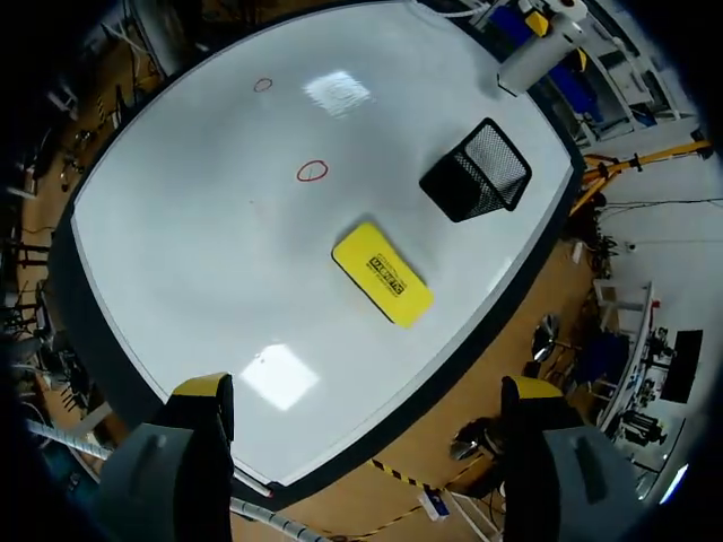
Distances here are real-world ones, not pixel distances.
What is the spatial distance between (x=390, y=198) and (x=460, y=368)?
9.44 inches

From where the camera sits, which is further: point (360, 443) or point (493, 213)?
point (493, 213)

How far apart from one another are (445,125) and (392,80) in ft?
0.344

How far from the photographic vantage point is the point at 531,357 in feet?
4.402

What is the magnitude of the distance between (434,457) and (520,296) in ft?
4.814

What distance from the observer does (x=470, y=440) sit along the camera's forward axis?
119.7 centimetres

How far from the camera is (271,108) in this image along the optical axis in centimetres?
22.6

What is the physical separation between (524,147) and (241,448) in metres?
0.658

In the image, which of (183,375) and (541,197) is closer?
(183,375)

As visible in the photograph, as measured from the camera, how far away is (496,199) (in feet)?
0.605

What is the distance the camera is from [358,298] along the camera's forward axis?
0.837ft

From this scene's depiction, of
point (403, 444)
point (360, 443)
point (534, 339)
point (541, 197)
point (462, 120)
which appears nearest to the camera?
point (360, 443)

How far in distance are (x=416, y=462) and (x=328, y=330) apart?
149.2 cm

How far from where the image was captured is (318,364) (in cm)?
24.6

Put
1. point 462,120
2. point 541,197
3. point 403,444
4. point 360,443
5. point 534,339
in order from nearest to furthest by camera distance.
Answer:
point 360,443 → point 462,120 → point 541,197 → point 403,444 → point 534,339

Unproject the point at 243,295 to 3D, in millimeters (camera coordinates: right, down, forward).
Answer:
(-131, 20, 228)

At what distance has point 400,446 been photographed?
1129mm

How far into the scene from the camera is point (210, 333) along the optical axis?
0.218 m

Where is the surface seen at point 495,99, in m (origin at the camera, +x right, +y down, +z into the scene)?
(0.239, -0.330, 0.305)

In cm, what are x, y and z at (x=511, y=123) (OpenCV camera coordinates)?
(26.4, -28.1, 31.1)

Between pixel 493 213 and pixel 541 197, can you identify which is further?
pixel 541 197

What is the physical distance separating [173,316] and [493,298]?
1.342 ft

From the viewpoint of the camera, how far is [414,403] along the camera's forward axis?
27.7 cm
